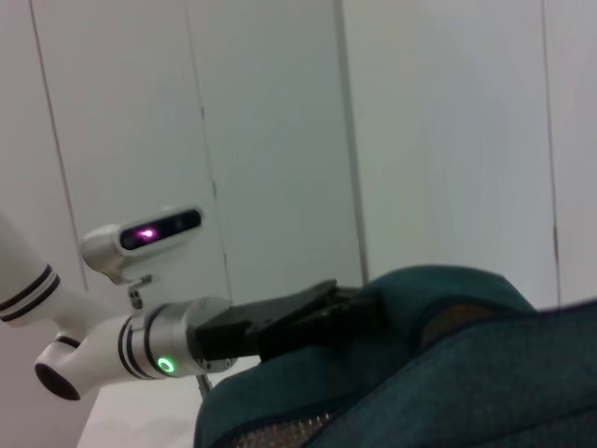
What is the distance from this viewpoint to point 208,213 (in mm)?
1383

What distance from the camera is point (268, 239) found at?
1.402 meters

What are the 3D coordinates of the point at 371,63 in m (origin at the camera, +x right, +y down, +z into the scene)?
(0.139, -0.338, 1.174)

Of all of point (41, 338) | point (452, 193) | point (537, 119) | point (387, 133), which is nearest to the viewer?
point (537, 119)

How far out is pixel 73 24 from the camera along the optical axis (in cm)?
129.2

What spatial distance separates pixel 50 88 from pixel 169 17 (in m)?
0.318

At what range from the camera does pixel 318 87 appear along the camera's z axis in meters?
1.348

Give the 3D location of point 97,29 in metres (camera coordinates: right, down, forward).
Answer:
(-0.471, -0.448, 1.297)

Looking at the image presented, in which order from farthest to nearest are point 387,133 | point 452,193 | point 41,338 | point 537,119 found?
point 41,338 → point 387,133 → point 452,193 → point 537,119

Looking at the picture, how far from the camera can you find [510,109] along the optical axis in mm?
734

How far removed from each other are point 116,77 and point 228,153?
0.307 meters

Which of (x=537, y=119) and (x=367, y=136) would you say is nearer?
(x=537, y=119)

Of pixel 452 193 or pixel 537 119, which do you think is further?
pixel 452 193

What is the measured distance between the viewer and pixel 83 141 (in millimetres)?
1337

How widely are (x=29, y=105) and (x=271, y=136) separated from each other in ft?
1.841

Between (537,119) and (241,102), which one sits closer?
(537,119)

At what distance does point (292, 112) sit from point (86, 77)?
48.1 cm

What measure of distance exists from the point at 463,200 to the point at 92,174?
2.906 ft

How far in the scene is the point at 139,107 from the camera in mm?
1332

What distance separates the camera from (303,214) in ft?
4.581

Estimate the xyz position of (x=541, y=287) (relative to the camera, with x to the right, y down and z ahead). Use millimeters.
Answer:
(305, 80, 732)

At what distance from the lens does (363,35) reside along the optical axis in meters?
1.198

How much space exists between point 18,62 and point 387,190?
886mm
